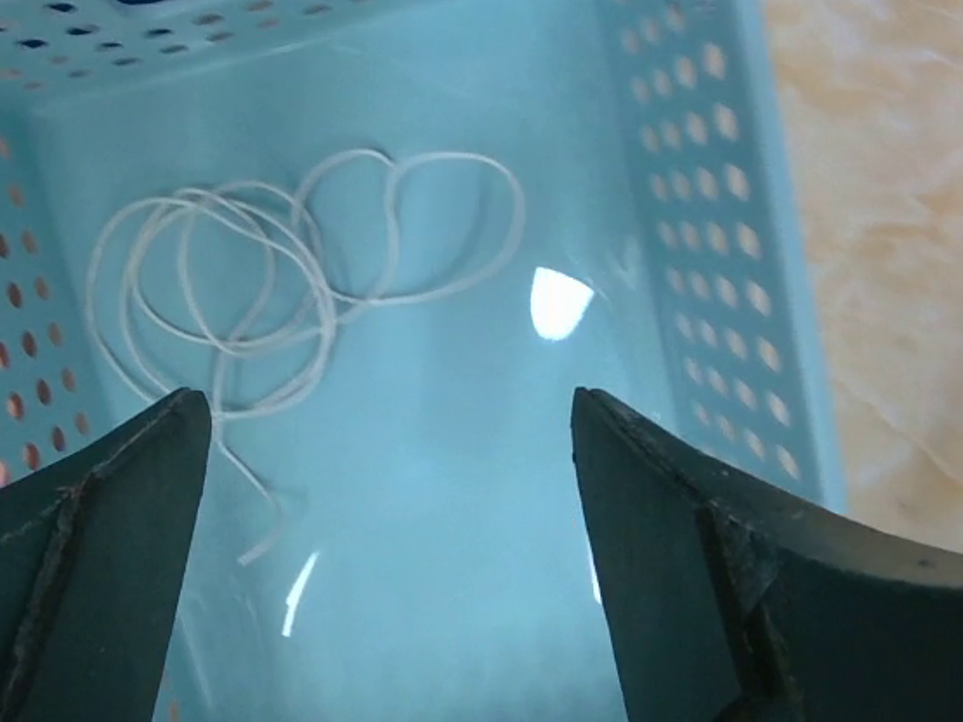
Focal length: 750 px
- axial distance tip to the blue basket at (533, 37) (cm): 14
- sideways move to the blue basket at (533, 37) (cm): 5 right
